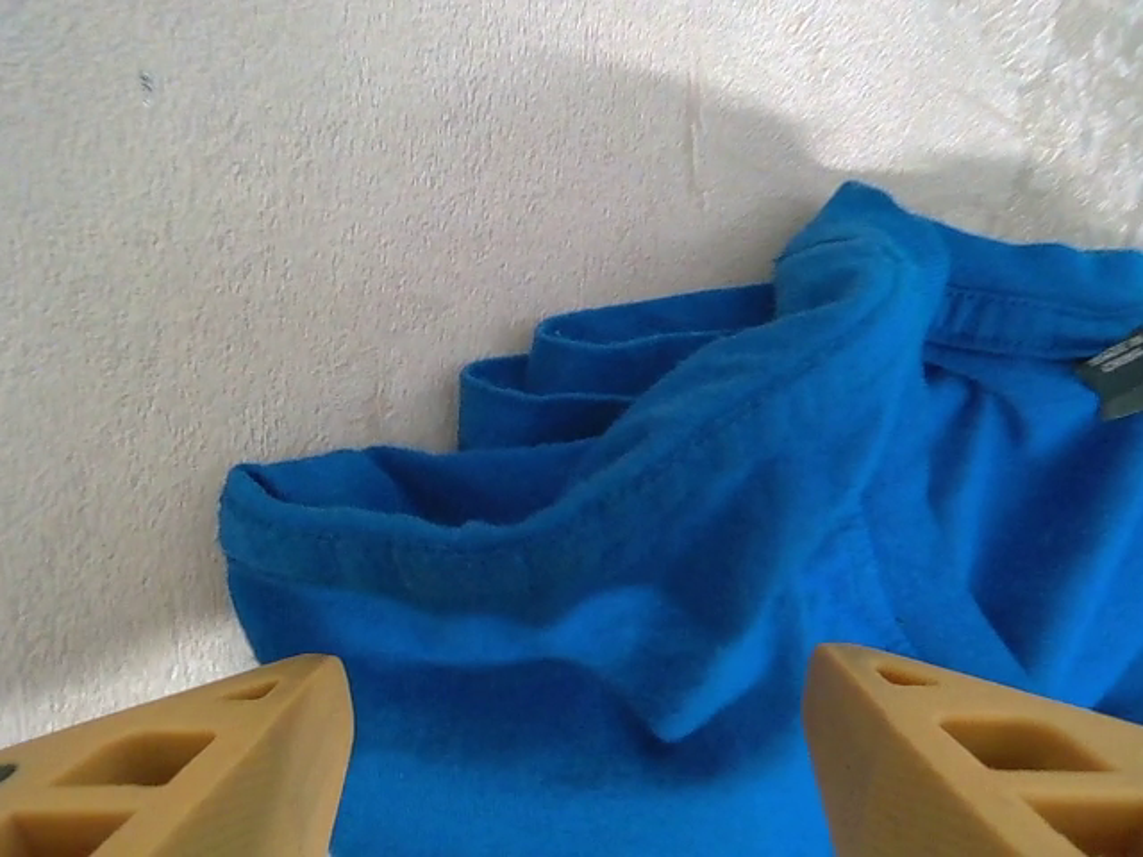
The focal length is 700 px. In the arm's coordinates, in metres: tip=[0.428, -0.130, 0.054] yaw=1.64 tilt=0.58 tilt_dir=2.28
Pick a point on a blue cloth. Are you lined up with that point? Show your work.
Blue cloth: at (574, 607)
Where the gripper would land: (552, 661)
Offset right in the picture ≈ 0.002 m
Offset up in the picture ≈ 0.009 m
Picture right, in the arm's axes = (cos(yaw), sin(yaw)) = (cos(1.64), sin(1.64)) = (-0.069, 0.998)
Picture up, in the arm's axes = (-sin(yaw), cos(yaw)) = (-0.998, -0.069)
Move = offset right · picture right + offset up · picture up = 0.002 · (-0.069, 0.998) + 0.009 · (-0.998, -0.069) = (-0.009, 0.001) m
Target = tip + move = (0.428, -0.130) + (-0.009, 0.001) = (0.419, -0.129) m
Distance to move = √((-0.009)² + 0.001²) = 0.009 m
Lined up (within 0.02 m)? 0.009 < 0.02, so yes
